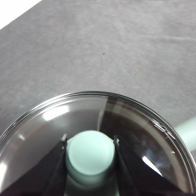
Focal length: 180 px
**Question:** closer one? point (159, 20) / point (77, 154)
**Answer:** point (77, 154)

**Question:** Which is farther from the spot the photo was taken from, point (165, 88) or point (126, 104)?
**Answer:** point (165, 88)

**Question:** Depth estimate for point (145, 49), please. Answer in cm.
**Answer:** 44.9

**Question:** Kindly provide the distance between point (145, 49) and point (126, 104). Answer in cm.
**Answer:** 30.7

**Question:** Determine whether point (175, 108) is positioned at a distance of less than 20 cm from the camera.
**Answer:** no

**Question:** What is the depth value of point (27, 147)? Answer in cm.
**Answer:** 16.1

